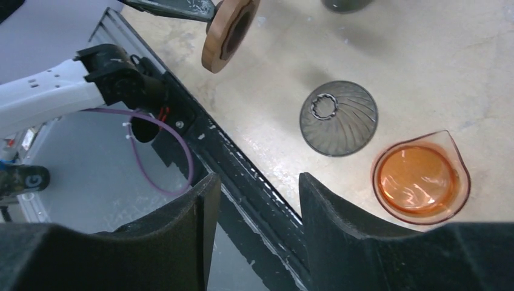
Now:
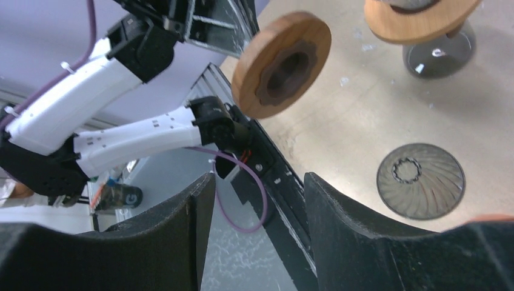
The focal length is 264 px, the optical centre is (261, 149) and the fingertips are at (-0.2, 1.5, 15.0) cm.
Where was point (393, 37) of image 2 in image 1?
out of view
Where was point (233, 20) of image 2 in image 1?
out of view
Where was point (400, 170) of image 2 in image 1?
[319, 107]
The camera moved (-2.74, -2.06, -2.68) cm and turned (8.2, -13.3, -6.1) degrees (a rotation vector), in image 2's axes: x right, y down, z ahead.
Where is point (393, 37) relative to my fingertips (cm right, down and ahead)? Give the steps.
In image 1: out of view, so can't triangulate
Depth by eye ≈ 29.4 cm
Right of the camera ≈ 14.8 cm
Down from the camera ≈ -12.6 cm
From the fingertips = (right, down, depth) − fingertips = (14.8, -12.6, 29.4) − (-0.2, 1.5, 15.0) = (15.0, -14.1, 14.4) cm
Would closing now pinch that exact spot? no
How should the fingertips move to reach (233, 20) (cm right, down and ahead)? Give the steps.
In image 1: out of view, so can't triangulate
Depth by eye ≈ 22.6 cm
Right of the camera = (x − centre x) × depth ÷ focal length = (233 − 261) × 22.6 ÷ 264 = -2.4 cm
Down from the camera = (y − centre y) × depth ÷ focal length = (20 − 149) × 22.6 ÷ 264 = -11.0 cm
From the fingertips = (right, down, depth) − fingertips = (-2.4, -11.0, 22.6) − (-0.2, 1.5, 15.0) = (-2.2, -12.5, 7.6) cm
Would closing now pinch that exact spot? no
